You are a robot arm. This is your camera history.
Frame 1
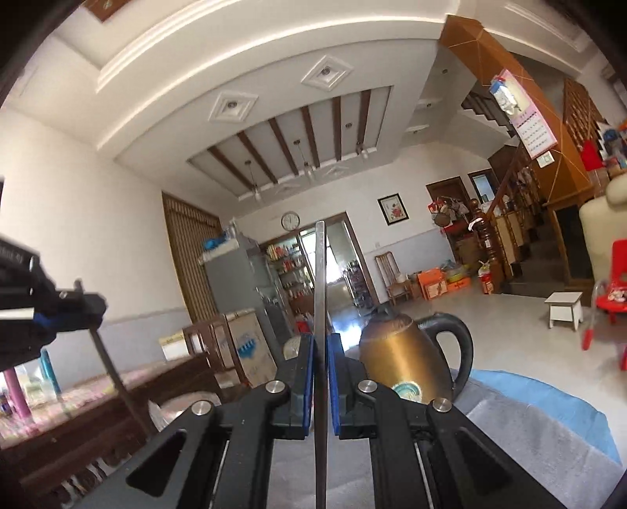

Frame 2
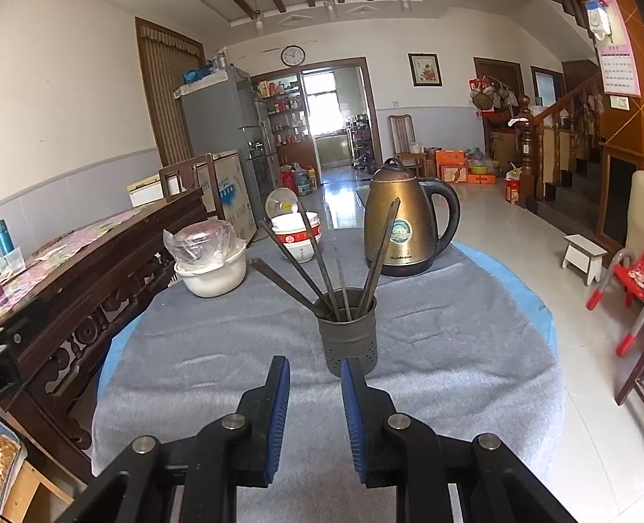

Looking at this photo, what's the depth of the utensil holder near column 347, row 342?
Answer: 1.2 feet
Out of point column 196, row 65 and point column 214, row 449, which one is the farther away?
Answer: point column 196, row 65
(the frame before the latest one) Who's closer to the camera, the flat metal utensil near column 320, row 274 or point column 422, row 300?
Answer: the flat metal utensil near column 320, row 274
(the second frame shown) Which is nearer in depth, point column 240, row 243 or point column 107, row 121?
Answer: point column 240, row 243
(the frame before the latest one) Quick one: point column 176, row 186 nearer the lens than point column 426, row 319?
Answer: no
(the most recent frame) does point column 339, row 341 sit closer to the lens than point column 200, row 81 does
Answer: yes
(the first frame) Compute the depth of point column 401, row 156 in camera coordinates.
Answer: 14.6 feet
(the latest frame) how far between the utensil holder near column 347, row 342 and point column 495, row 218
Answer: 9.0 feet
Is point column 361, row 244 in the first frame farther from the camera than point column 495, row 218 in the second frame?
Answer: yes
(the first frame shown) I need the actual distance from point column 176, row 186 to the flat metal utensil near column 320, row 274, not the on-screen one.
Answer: 11.0 feet
